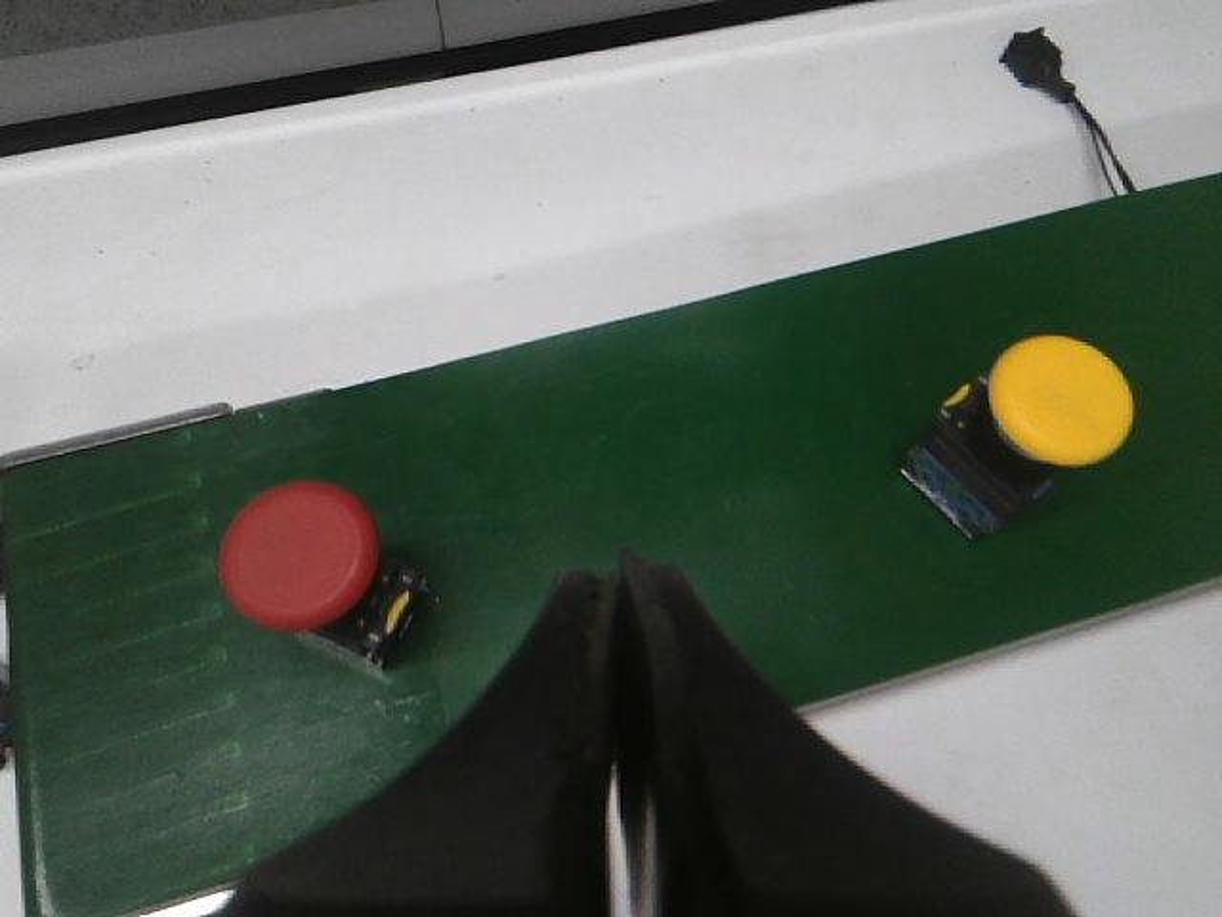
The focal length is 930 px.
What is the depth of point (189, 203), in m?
0.43
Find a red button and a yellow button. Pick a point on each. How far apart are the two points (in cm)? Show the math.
Red button: pixel (298, 549), depth ≈ 23.8 cm
Yellow button: pixel (1058, 396), depth ≈ 25.4 cm
Gap across the image ≈ 20.3 cm
Depth gap = 25.4 - 23.8 = 1.6 cm
Straight-line distance = √(gap across the image² + depth gap²) = √(20.3² + 1.6²) = 20.4 cm
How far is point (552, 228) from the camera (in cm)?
43.0
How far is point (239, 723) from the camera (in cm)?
28.6
